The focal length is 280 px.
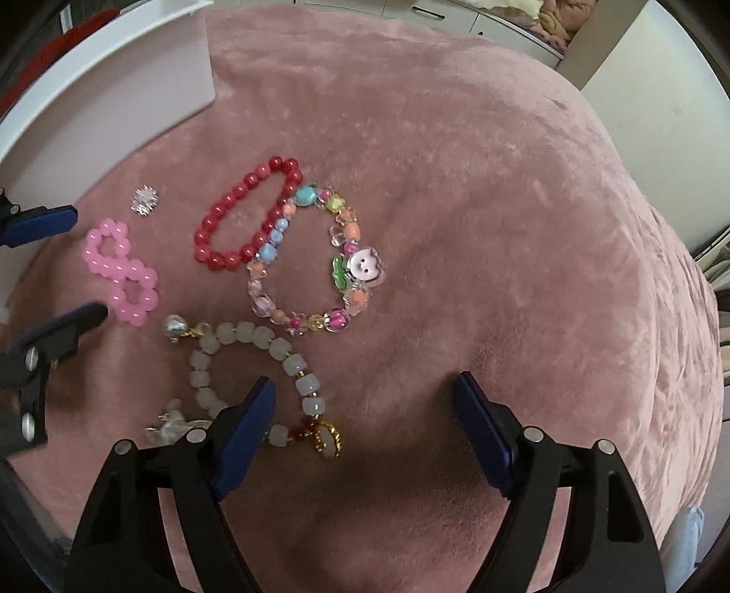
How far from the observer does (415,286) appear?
0.426 ft

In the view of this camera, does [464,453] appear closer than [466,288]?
Yes

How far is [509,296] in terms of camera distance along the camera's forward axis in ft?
0.380

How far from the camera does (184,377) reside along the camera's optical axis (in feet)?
0.381

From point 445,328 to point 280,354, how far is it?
7.6 centimetres

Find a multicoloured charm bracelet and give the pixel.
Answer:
(315, 256)

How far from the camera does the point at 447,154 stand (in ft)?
0.480

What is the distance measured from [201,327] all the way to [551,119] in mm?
277

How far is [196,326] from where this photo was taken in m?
0.124

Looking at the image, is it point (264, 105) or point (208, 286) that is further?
point (264, 105)

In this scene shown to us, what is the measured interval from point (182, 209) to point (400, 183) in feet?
0.434

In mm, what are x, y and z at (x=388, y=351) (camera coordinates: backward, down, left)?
(-124, 22, -11)

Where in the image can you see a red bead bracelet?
(247, 215)

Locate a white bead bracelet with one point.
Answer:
[260,370]

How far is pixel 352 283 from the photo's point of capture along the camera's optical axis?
13.3 centimetres

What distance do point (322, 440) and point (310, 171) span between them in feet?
0.488

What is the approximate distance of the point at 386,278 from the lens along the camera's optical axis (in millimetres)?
135

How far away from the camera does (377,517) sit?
0.094 m

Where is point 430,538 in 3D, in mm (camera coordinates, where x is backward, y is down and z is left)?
(-85, 99, -27)

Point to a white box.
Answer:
(105,87)

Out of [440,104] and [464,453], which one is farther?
[440,104]
